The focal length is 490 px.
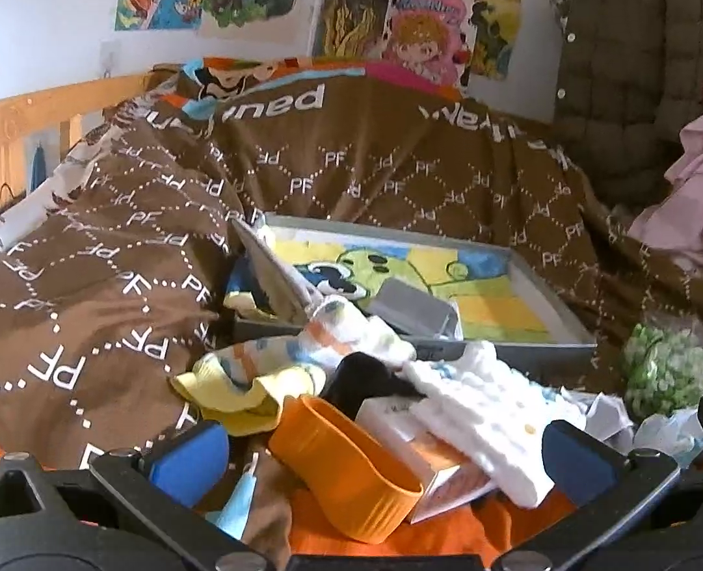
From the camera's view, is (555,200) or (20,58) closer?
(555,200)

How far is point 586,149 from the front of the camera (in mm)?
906

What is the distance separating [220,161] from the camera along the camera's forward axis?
703 millimetres

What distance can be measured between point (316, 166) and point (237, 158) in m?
0.121

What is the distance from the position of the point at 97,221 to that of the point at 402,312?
0.335m

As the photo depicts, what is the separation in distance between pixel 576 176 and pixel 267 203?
585 millimetres

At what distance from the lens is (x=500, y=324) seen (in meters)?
0.526

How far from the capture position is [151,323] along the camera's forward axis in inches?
13.00

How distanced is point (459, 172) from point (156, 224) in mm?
500

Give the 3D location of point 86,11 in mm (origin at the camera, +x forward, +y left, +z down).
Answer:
(1046, 747, -763)

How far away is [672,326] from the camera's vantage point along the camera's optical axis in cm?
44.0

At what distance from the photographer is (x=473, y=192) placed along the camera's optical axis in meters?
0.754

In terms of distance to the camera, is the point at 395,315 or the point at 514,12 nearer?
the point at 395,315

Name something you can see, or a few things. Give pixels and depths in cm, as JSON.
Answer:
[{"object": "yellow-and-white patterned cloth", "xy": [279, 378], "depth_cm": 29.6}, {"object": "white knitted cloth", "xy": [487, 419], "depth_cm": 28.2}, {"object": "small carton", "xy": [448, 471], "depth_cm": 26.2}, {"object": "orange cup", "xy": [344, 467], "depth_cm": 26.3}, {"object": "brown quilt", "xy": [74, 276], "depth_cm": 33.4}, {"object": "olive quilted jacket", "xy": [640, 67], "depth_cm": 79.6}]

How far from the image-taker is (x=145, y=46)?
1111 millimetres

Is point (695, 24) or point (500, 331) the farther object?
point (695, 24)

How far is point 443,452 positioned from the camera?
0.276m

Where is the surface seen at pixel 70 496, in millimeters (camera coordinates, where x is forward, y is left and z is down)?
(79, 57, 41)
